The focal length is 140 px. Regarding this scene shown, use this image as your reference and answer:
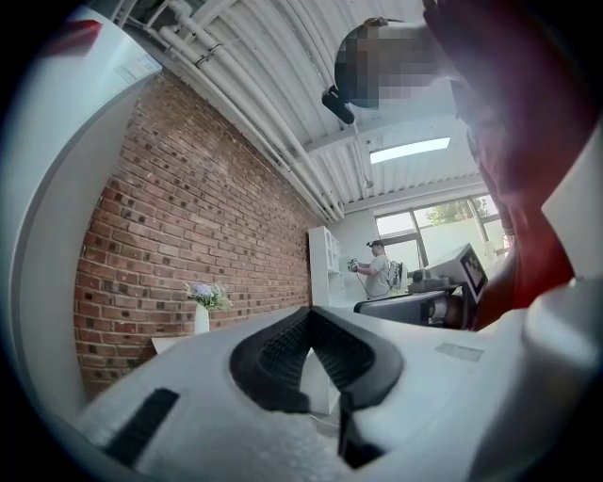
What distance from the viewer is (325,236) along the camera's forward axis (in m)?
2.085

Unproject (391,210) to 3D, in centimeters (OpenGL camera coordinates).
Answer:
(202.2, 67.5, -301.9)

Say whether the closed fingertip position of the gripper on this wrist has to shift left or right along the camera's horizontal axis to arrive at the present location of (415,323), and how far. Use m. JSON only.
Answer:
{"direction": "right", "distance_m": 0.106}

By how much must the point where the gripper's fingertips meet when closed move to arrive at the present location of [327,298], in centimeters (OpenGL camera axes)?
(29.0, -74.7, -170.1)

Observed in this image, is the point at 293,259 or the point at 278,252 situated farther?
the point at 293,259

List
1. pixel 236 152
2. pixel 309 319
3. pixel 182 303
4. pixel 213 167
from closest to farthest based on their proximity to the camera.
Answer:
1. pixel 309 319
2. pixel 182 303
3. pixel 213 167
4. pixel 236 152

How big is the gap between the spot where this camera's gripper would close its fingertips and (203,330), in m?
0.751

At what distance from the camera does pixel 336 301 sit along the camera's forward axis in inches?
85.20

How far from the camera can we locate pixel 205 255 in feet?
2.633

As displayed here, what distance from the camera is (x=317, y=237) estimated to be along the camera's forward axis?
2.113 metres

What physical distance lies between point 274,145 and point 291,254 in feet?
4.346

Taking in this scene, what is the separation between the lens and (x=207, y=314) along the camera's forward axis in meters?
0.574

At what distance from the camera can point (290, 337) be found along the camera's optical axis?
80 millimetres

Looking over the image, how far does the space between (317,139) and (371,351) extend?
2226 millimetres

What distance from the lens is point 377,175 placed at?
2442 millimetres

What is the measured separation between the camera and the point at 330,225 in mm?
3327

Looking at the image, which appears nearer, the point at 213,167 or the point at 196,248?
the point at 196,248

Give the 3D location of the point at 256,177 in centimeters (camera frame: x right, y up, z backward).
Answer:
(-51.2, 65.5, -140.2)

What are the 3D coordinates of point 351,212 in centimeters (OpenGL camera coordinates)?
(109.6, 63.1, -322.4)

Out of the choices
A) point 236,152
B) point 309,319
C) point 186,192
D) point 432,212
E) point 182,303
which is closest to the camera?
point 309,319

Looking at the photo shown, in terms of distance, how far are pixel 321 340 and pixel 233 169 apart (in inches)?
55.13

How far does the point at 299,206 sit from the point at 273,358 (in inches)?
88.03

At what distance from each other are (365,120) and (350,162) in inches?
31.05

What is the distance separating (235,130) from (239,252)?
125.4cm

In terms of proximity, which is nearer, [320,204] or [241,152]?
[241,152]

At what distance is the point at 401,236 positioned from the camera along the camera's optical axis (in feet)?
9.290

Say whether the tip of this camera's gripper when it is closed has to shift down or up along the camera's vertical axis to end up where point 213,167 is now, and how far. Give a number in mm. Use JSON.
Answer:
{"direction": "up", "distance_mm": 617}
